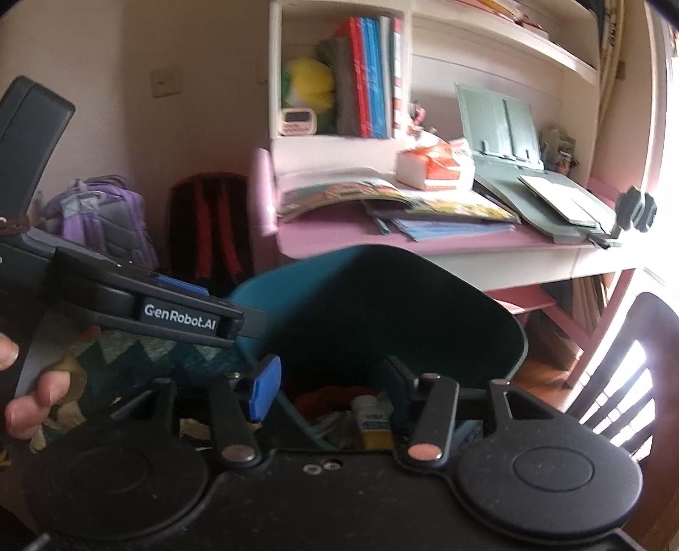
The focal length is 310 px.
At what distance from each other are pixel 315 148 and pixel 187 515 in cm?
68.3

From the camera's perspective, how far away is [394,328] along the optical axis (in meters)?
0.391

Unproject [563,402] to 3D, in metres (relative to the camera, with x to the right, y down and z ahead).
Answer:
(0.930, 0.461, 0.963)

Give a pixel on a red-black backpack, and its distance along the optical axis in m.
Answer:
(208, 229), 0.788 m

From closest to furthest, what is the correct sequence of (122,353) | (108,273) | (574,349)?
(108,273) < (122,353) < (574,349)

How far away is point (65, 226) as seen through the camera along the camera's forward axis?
0.553 m

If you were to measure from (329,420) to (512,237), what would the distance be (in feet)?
1.269

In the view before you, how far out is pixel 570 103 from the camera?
0.786 metres

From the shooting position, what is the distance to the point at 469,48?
0.692 m

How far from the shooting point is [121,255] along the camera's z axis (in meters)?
0.669

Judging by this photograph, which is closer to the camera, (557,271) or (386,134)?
(557,271)

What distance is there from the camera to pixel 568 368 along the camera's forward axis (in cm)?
108.6

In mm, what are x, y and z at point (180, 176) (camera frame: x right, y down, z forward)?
(-429, -317, 773)

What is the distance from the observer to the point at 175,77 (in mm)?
629

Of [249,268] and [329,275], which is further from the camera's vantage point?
[249,268]

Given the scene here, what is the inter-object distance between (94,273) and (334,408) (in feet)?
1.299

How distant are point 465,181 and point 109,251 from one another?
0.823 meters

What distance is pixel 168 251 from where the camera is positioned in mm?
794

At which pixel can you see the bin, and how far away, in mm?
(520, 335), 245 mm

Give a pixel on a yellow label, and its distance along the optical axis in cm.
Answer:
(374, 424), 39.0 cm
